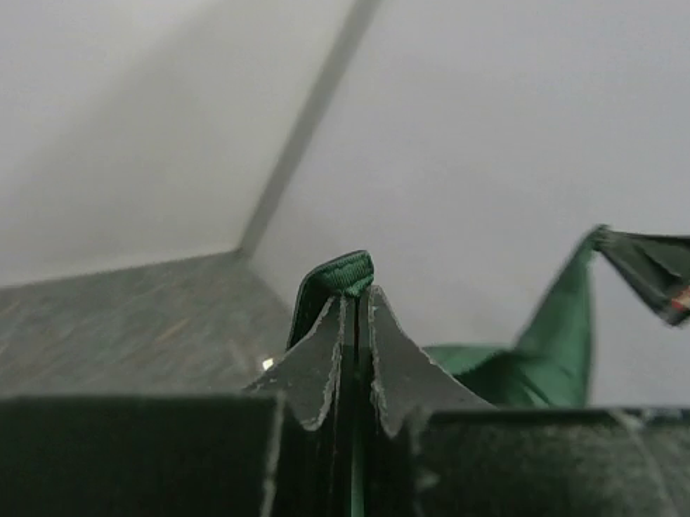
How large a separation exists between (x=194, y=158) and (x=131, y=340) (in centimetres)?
31.3

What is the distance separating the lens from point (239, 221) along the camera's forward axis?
3.725 ft

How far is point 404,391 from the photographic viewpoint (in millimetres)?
83

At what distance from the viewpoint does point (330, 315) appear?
0.406 feet

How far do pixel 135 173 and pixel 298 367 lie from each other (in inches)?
33.21

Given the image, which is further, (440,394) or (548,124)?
(548,124)

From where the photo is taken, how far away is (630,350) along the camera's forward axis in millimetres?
751

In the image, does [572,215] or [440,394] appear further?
[572,215]

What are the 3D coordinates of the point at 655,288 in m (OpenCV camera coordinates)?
(0.252, 0.025, 0.436)

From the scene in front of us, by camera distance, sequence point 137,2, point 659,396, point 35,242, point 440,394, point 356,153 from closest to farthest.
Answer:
point 440,394 → point 137,2 → point 659,396 → point 35,242 → point 356,153

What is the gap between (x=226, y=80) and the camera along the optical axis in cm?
87.5

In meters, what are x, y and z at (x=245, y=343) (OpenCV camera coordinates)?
(-0.171, 0.145, 0.963)

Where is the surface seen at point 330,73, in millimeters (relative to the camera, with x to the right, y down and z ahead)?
(-25, -336, 987)

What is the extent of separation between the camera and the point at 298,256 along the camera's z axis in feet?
3.57

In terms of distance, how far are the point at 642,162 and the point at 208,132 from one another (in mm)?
665

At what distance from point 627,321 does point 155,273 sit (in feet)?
2.55

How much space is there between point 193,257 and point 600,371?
0.75 m

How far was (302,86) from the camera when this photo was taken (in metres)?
1.01

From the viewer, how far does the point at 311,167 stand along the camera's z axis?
3.419ft

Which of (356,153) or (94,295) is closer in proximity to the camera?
(94,295)

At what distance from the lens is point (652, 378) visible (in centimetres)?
73.9

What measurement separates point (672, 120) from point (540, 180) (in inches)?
7.39

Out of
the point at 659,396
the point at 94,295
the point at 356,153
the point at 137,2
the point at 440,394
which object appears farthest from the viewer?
the point at 356,153
